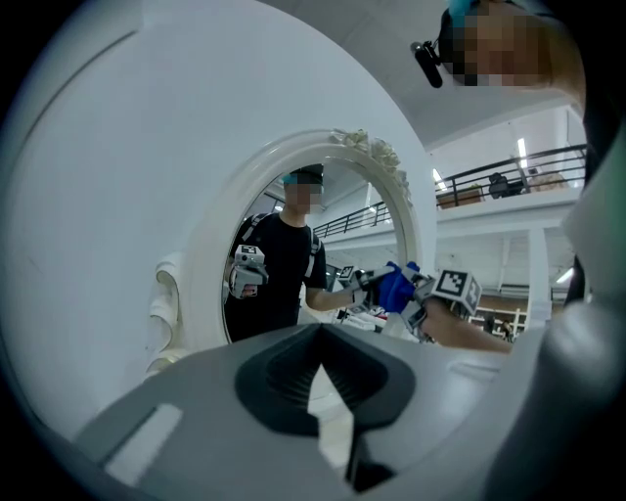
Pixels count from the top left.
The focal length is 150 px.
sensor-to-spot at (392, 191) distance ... 377 mm
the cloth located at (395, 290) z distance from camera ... 350 mm
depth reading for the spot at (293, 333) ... 88 mm
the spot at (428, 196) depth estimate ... 579 mm
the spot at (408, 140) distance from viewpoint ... 531 mm
